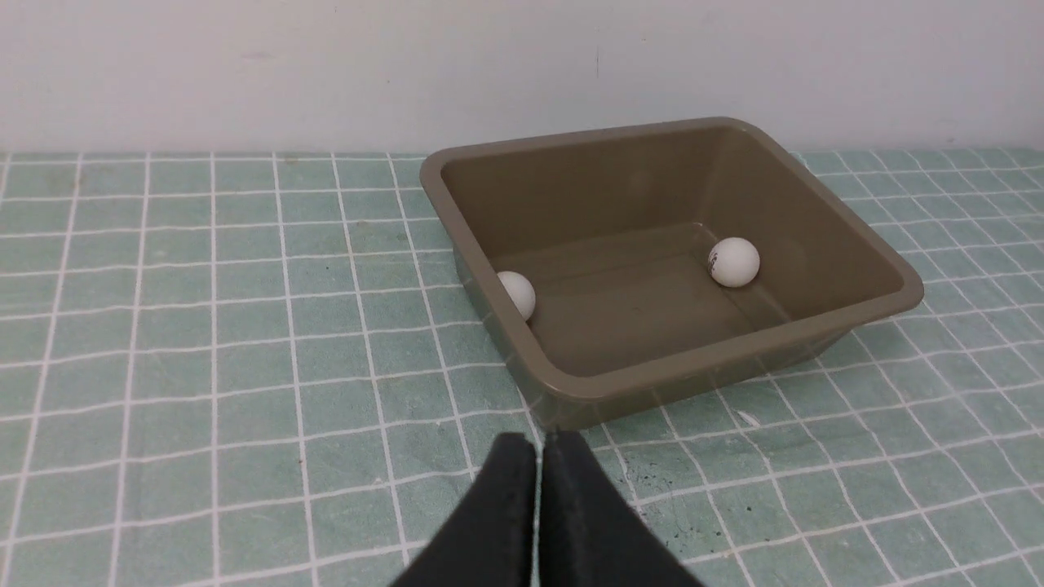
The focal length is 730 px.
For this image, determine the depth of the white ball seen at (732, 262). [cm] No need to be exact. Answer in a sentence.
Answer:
The distance between the lens and the white ball seen at (732, 262) is 59 cm.
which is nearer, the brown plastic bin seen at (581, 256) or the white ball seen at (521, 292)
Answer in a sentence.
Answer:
In this photo, of the brown plastic bin seen at (581, 256) and the white ball seen at (521, 292), the one closer to the camera is the white ball.
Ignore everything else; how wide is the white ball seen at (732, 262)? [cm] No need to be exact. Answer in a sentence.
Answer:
To fit around the white ball seen at (732, 262), the fingers should spread 4 cm.
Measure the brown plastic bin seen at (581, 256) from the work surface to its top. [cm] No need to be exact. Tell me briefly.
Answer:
The brown plastic bin seen at (581, 256) stands 10 cm high.
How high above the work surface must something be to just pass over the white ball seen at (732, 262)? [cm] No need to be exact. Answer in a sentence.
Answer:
The top of the white ball seen at (732, 262) is 4 cm above the work surface.
